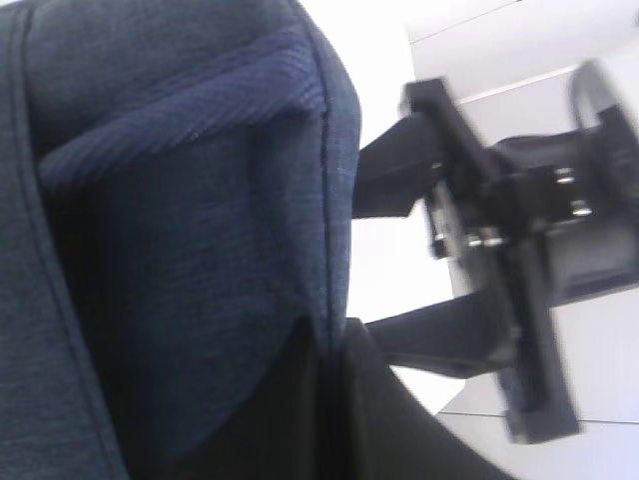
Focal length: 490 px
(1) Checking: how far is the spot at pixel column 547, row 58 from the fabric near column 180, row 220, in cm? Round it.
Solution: 105 centimeters
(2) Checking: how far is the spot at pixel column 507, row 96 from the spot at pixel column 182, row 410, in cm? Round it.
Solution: 117 centimeters
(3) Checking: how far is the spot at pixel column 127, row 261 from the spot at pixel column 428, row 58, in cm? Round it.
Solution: 92 centimeters
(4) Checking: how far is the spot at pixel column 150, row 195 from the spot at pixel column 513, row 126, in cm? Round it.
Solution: 115 centimeters
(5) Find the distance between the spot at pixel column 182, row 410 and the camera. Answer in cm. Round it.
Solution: 12 centimeters
